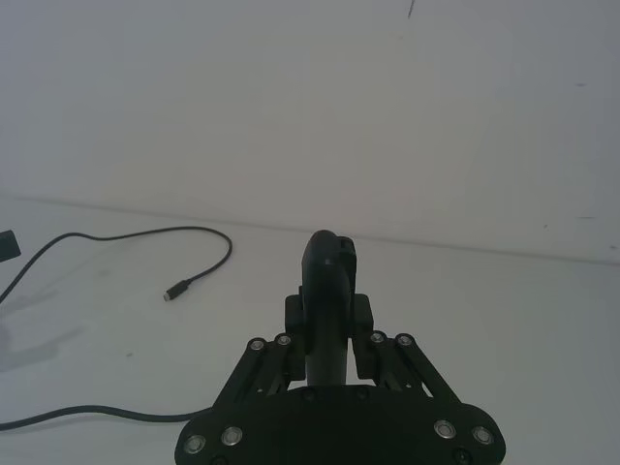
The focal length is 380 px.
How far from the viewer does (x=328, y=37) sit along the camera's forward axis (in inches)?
22.27

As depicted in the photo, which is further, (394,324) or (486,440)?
(394,324)

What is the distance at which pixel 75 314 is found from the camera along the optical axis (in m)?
0.488

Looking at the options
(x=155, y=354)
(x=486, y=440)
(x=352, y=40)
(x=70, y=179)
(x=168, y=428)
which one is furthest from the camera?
(x=70, y=179)

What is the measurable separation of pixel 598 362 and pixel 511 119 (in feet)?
1.158

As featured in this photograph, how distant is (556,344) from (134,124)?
74.5 centimetres

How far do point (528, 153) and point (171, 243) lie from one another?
0.599 metres

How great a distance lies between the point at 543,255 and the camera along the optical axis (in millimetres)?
677

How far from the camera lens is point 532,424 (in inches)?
14.32

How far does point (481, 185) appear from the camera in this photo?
0.635 meters

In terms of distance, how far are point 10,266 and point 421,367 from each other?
0.676 metres

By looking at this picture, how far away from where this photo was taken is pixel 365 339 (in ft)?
0.505

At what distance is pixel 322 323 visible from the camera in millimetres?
152

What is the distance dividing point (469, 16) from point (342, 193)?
32.6cm

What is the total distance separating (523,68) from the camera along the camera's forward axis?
540mm

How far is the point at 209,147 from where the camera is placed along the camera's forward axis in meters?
0.689

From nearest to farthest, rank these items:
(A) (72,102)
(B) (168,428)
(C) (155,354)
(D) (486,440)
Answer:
1. (D) (486,440)
2. (B) (168,428)
3. (C) (155,354)
4. (A) (72,102)

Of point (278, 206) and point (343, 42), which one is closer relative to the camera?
point (343, 42)

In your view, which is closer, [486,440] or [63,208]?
[486,440]

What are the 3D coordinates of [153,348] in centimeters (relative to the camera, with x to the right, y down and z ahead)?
(-18.4, 13.5, 44.0)

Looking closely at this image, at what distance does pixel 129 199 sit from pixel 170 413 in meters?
0.536

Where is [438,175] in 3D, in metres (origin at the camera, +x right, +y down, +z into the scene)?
(0.213, -0.096, 0.640)

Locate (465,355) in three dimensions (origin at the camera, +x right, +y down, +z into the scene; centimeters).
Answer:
(17.9, 14.3, 44.1)
